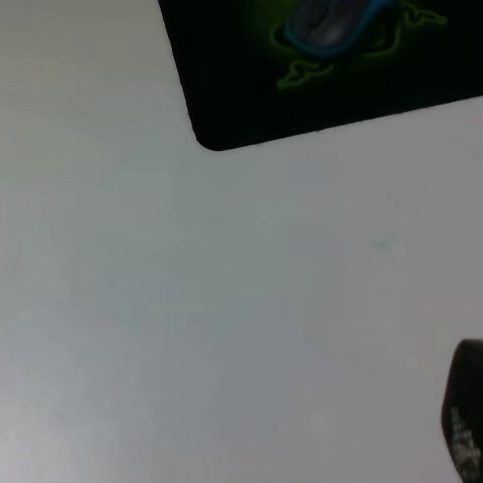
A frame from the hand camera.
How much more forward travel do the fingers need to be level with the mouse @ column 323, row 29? 40.2 cm
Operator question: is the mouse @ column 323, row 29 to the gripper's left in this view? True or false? false
